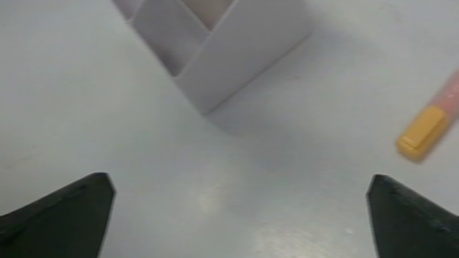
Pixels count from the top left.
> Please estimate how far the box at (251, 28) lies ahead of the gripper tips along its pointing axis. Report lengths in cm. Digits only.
23.8
